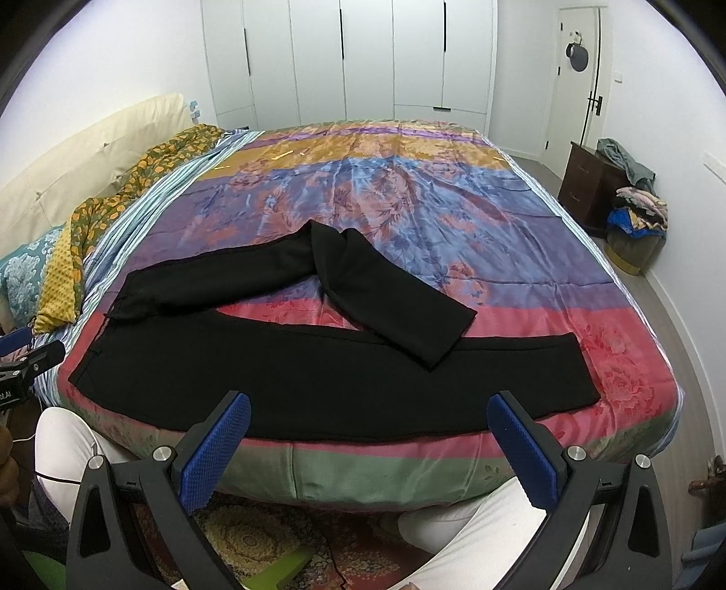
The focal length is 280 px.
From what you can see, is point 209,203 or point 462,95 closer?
point 209,203

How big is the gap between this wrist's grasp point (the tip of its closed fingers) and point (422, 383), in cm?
22.3

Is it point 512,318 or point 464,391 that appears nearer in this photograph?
point 464,391

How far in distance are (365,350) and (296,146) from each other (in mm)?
1125

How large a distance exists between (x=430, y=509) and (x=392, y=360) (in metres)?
0.246

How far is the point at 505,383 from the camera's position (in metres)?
0.322

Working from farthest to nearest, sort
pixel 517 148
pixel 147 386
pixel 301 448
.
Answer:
pixel 517 148 > pixel 147 386 > pixel 301 448

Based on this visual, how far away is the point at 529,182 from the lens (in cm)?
75.5

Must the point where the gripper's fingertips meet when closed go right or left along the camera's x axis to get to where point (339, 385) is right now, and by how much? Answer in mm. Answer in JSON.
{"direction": "left", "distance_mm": 34}

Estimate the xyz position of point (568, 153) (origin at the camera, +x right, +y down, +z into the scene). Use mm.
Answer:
(1931, -1528, 1793)

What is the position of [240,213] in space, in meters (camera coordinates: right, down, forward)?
(-0.352, -0.282, 0.689)

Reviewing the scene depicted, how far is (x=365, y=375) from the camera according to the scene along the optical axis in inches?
13.73

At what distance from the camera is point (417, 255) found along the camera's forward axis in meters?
0.517

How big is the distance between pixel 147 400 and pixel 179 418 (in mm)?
82

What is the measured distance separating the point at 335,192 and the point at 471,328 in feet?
1.751

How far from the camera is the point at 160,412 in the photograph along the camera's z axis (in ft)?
1.011

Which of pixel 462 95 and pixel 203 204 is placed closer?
pixel 203 204

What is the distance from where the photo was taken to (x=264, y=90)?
5.458ft

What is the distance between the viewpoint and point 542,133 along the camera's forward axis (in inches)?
77.24

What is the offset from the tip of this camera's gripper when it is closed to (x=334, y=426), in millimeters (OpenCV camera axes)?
(-37, 91, 169)

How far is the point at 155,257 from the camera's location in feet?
1.937

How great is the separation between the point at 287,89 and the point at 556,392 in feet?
8.403

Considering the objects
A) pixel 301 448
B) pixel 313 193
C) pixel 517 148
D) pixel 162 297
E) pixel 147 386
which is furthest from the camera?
pixel 517 148

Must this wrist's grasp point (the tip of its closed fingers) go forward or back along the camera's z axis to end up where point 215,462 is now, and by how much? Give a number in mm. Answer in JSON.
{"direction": "back", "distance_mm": 53}

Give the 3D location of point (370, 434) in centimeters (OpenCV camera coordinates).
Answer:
(0.5, 13.3, 28.9)

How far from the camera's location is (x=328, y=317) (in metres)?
0.429

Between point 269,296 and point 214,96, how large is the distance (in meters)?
2.538
